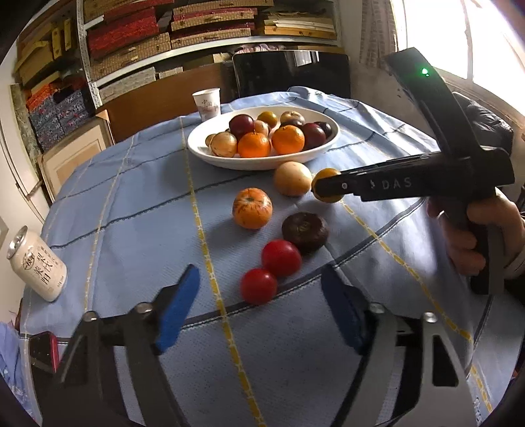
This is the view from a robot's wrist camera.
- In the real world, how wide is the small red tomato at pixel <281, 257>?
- 3.1 centimeters
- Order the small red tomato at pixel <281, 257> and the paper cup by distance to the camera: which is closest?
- The small red tomato
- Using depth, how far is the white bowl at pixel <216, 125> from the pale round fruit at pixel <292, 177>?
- 24.6 centimeters
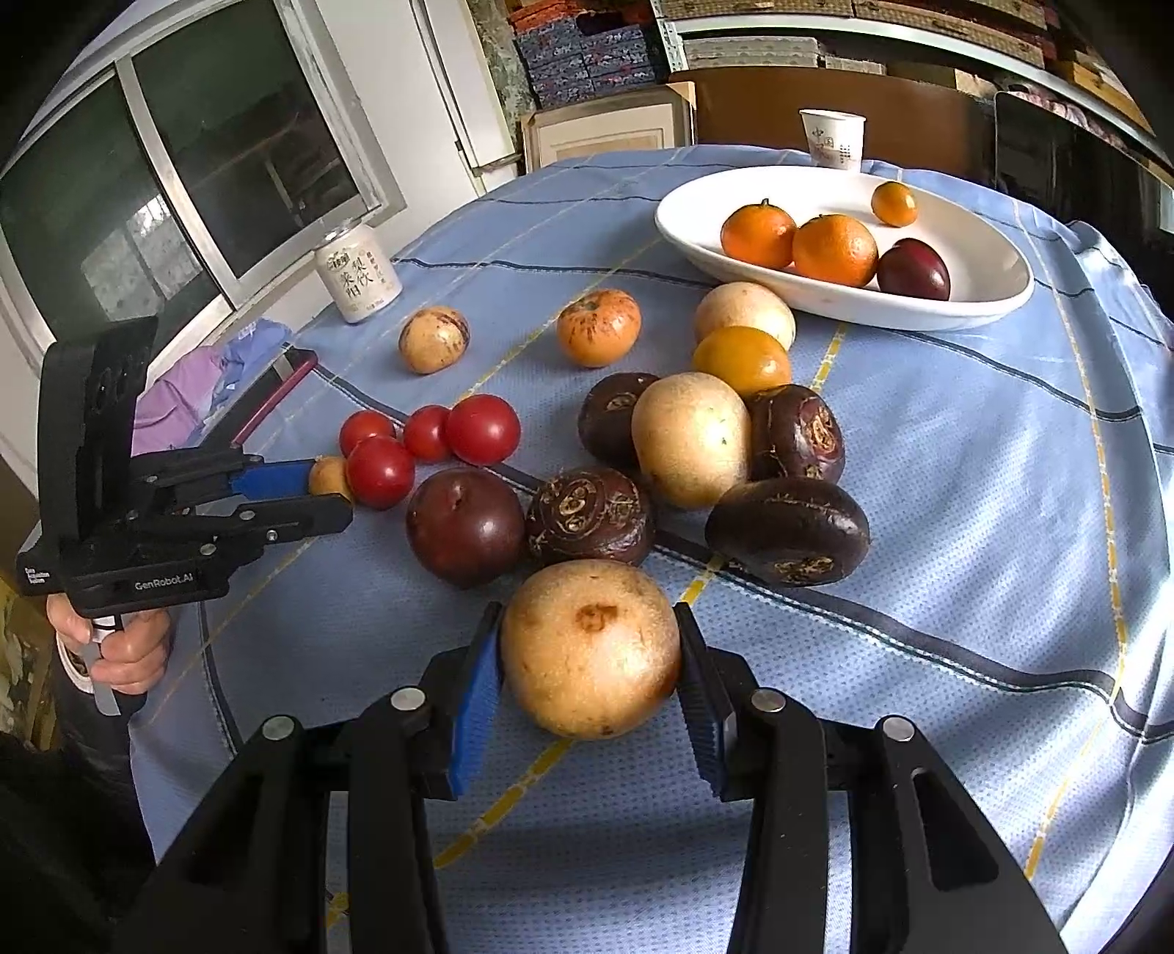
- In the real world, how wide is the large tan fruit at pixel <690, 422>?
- 3.7 centimeters
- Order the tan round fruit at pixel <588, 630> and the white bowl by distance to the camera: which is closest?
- The tan round fruit
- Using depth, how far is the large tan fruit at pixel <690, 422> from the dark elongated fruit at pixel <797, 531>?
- 4.7 centimeters
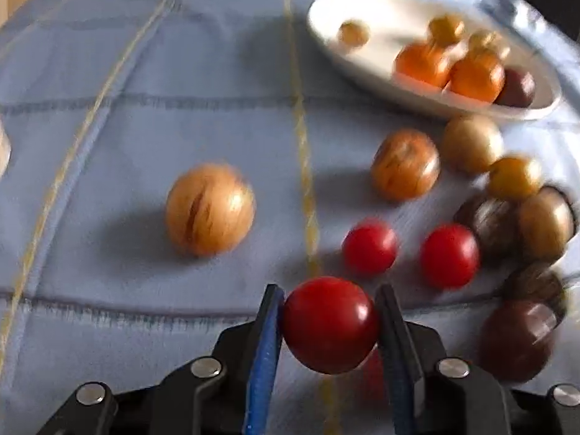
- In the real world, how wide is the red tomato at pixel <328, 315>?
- 2.8 centimeters
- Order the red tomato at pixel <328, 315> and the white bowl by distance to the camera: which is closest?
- The red tomato
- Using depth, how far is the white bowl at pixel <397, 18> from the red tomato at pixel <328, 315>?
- 40.7 centimeters
